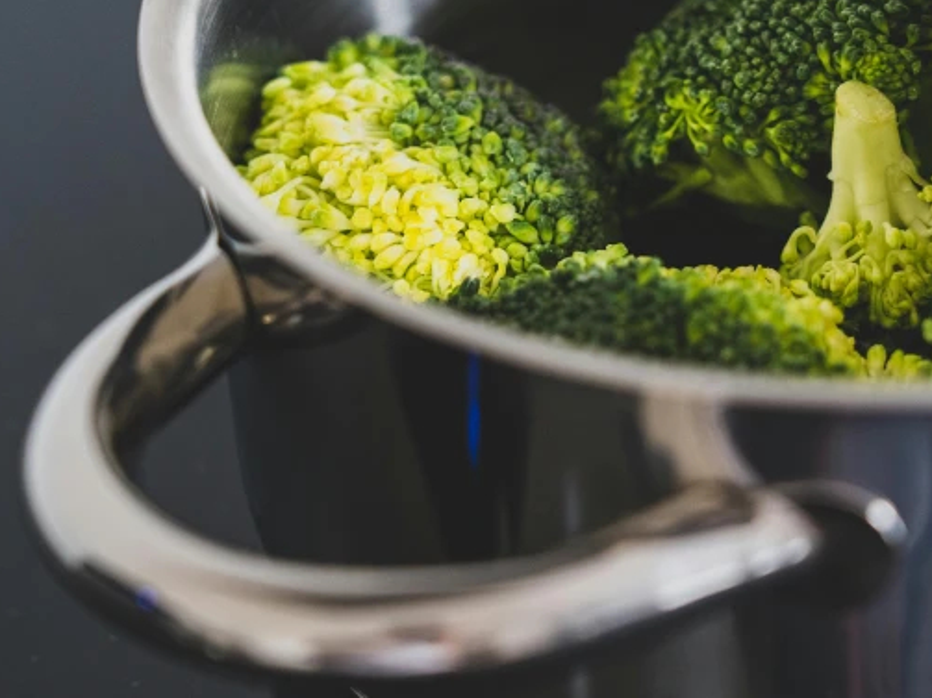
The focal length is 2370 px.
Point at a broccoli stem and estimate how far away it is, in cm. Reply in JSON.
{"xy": [871, 219], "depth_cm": 34.5}
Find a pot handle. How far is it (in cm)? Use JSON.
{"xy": [341, 598], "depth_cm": 25.4}
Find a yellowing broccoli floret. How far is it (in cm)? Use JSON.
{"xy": [423, 169], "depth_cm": 34.8}
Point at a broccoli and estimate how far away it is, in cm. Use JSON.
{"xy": [684, 315], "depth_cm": 29.7}
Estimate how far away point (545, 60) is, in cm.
41.8
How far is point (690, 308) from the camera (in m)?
0.297
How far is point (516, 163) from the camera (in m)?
0.360
